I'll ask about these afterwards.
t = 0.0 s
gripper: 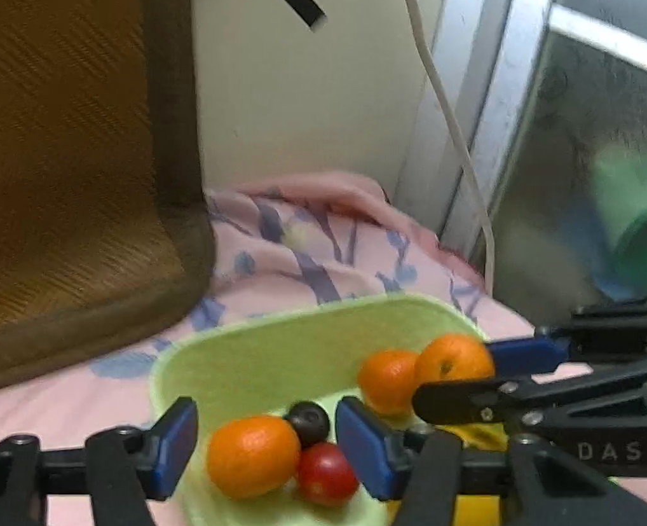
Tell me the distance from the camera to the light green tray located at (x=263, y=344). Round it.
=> 9 in
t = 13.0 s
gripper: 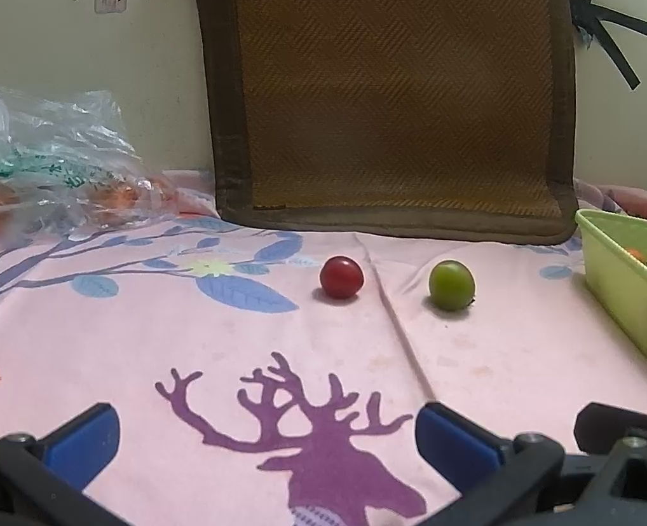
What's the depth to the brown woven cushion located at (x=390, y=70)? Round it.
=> 17 in
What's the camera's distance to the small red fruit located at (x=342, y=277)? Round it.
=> 11 in
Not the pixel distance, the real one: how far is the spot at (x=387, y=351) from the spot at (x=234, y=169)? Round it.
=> 11 in
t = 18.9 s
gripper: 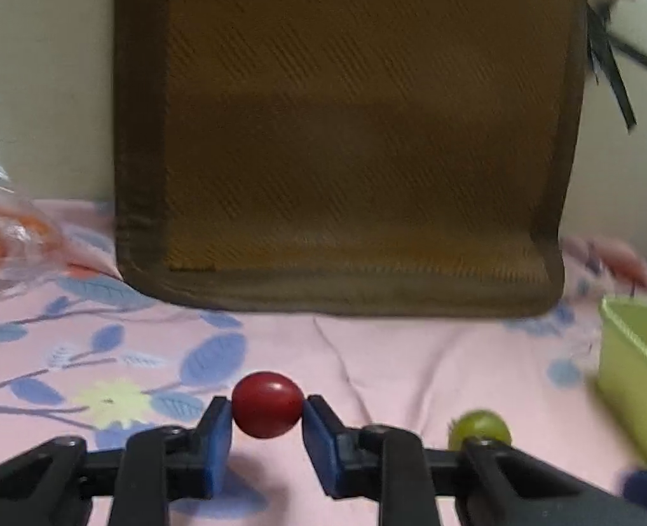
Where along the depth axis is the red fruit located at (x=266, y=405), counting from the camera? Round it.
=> 5 in
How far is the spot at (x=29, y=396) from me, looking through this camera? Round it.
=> 7 in
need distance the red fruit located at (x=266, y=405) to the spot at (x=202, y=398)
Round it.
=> 3 in
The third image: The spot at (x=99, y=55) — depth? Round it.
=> 11 in
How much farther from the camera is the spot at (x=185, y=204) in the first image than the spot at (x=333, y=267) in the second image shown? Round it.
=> 2 in
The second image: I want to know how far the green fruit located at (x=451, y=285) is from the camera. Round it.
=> 11 in
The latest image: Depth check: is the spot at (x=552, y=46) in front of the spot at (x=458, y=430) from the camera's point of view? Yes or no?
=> No
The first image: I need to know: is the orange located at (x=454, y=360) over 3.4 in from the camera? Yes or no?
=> Yes
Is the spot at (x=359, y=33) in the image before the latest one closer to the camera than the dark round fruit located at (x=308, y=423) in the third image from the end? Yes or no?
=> No
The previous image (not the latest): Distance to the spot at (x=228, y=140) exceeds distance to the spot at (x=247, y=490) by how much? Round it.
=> 12 in
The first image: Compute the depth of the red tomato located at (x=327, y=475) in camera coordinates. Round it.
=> 7 in
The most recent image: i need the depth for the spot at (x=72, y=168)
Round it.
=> 12 in
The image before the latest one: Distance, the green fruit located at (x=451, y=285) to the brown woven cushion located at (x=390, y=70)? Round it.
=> 10 in
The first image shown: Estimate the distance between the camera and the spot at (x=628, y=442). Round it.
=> 4 in
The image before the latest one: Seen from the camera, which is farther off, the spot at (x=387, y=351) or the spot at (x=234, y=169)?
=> The spot at (x=234, y=169)
